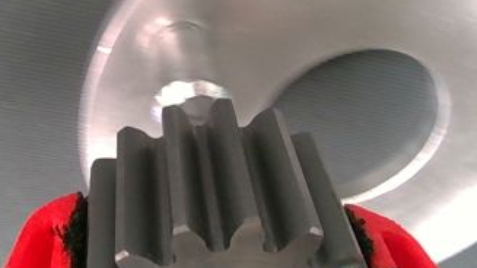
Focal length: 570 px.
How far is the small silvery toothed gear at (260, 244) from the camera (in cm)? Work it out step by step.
True size ~ 3.6 cm
Opposite edges: (89, 244), (356, 244)
Apparent size = 356 - 89 = 267 px
Distance = focal length * true size / apparent size = 570 * 3.6 / 267 = 7.7 cm
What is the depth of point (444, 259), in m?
0.190
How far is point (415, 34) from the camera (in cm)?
13.1
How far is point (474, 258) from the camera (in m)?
0.192
